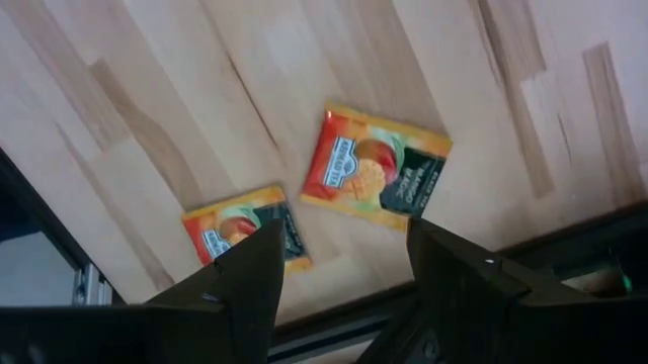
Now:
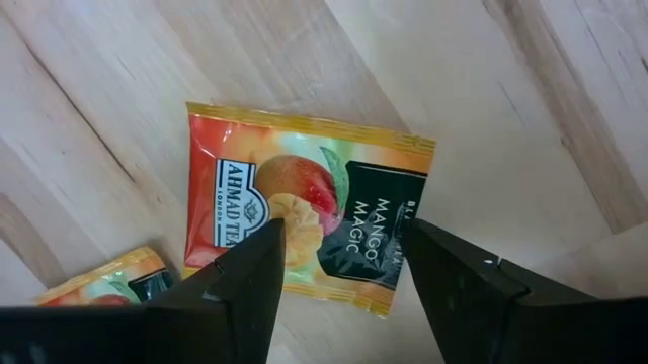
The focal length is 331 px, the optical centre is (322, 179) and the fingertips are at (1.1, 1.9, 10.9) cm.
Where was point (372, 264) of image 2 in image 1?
[408, 205]
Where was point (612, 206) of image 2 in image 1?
[538, 185]
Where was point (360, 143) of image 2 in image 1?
[413, 137]
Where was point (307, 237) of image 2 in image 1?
[376, 185]
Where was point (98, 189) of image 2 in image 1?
[249, 148]
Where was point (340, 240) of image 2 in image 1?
[393, 188]
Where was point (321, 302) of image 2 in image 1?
[376, 225]
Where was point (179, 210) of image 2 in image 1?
[302, 164]
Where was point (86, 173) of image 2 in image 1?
[244, 137]
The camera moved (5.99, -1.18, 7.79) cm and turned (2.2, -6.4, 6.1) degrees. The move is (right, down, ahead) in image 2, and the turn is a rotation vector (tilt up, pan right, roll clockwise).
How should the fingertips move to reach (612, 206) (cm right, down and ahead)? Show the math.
Match in image 1: (538, 185)
Lens distortion: small
Without the rotation = (538, 185) rotated by (-2.2, 6.4, -6.1) degrees = (595, 172)
Parallax in y = 172 − 206 = -34 px
Pixels from centre = 172 − 179 = -7 px
Depth = (focal length × move down − pixels from centre × move ahead) ÷ parallax = (331 × (-1.18) − (-7) × 7.79) ÷ (-34) = (-390.58 − (-54.53)) ÷ (-34) = -336.05 ÷ (-34) = 9.9 cm
Right of the camera = (x − centre x) × depth ÷ focal length = (612 − 322) × 9.9 ÷ 331 = 8.7 cm
Down from the camera = (y − centre y) × depth ÷ focal length = (206 − 179) × 9.9 ÷ 331 = 0.8 cm
From the fingertips = (right, down, depth) − fingertips = (8.7, 0.8, 9.9) − (1.1, 1.9, 10.9) = (7.6, -1.1, -1.0) cm
Between the fingers? no
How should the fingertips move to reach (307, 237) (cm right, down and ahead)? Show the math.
Match in image 1: (376, 185)
Lens distortion: small
Without the rotation = (376, 185) rotated by (-2.2, 6.4, -6.1) degrees = (416, 190)
Parallax in x = 416 − 307 = 109 px
Pixels from centre = 416 − 322 = 94 px
Depth = (focal length × move right − pixels from centre × move ahead) ÷ parallax = (331 × 5.99 − 94 × 7.79) ÷ 109 = (1982.69 − 732.26) ÷ 109 = 1250.43 ÷ 109 = 11.5 cm
Right of the camera = (x − centre x) × depth ÷ focal length = (307 − 322) × 11.5 ÷ 331 = -0.5 cm
Down from the camera = (y − centre y) × depth ÷ focal length = (237 − 179) × 11.5 ÷ 331 = 2.0 cm
From the fingertips = (right, down, depth) − fingertips = (-0.5, 2.0, 11.5) − (1.1, 1.9, 10.9) = (-1.6, 0.1, 0.6) cm
Between the fingers? yes
